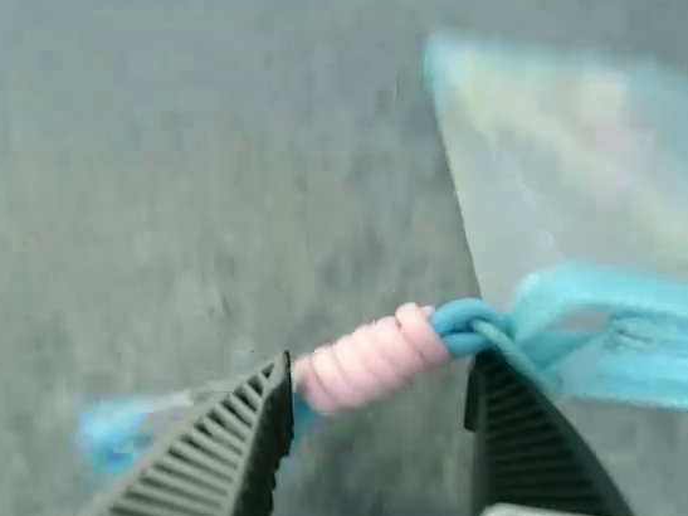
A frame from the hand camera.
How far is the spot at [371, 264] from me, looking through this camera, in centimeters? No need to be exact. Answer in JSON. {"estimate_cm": 20}
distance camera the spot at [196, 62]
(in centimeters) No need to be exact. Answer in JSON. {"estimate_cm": 26}
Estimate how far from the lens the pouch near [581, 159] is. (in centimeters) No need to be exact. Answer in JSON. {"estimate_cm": 22}
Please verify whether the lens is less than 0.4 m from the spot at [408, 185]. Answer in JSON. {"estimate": true}
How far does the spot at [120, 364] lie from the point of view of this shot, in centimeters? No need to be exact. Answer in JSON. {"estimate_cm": 18}
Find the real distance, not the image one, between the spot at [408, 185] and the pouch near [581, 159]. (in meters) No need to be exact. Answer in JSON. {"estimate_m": 0.07}
